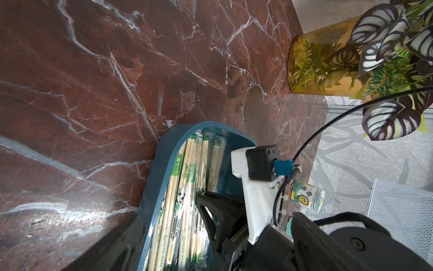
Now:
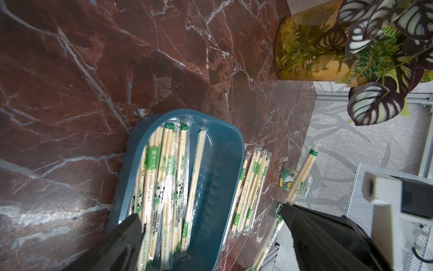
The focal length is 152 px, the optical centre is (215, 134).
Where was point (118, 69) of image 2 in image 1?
[152, 86]
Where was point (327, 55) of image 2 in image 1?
[340, 72]
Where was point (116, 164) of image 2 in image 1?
[144, 169]
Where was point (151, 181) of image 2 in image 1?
[173, 187]
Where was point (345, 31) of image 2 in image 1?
[357, 49]
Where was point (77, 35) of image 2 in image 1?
[123, 58]
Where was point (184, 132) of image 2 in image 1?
[206, 142]
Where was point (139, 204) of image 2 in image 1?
[161, 208]
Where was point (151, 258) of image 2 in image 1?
[169, 262]
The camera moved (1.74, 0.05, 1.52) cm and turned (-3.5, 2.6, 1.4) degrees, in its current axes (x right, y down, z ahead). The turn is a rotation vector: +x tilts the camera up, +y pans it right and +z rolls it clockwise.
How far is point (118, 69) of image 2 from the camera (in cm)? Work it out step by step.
In image 1: (152, 86)
Lens distortion: small
Corrected for the turn = (152, 86) rotated by (3.5, -2.6, -1.4) degrees = (141, 76)
Disparity in x = 141 - 118 = 23 px
Pixels from centre = 141 - 215 = -74 px
Depth = (focal length · move right - pixels from centre · move ahead) / disparity = (152 · 1.74 - (-74) · 1.52) / 23 = (264.48 - (-112.48)) / 23 = 376.96 / 23 = 16.4 cm
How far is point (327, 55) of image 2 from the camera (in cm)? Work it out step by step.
In image 1: (340, 72)
Lens distortion: small, but non-square pixels can throw off triangulation
Depth ≈ 31.1 cm
